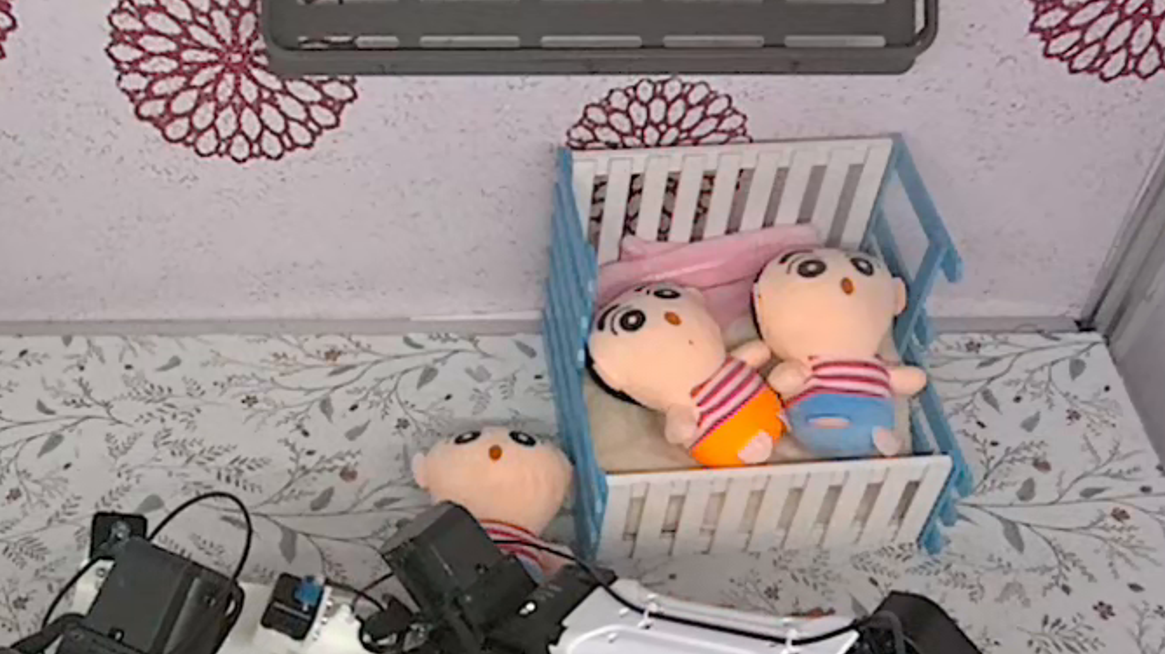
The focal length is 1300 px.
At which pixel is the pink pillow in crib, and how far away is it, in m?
(719, 267), 1.136 m
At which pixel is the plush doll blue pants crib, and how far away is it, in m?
(834, 311), 1.027 m
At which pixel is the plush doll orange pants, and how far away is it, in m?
(654, 346), 1.041 m
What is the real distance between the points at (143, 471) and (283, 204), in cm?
27.3
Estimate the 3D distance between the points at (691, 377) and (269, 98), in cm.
42.4
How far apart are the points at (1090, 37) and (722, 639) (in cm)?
73.6
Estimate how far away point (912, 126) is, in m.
1.130
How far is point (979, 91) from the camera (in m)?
1.104
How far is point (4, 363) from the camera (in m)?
1.219
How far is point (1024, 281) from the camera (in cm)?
125.3
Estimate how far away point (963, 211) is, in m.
1.189
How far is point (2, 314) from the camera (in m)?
1.272
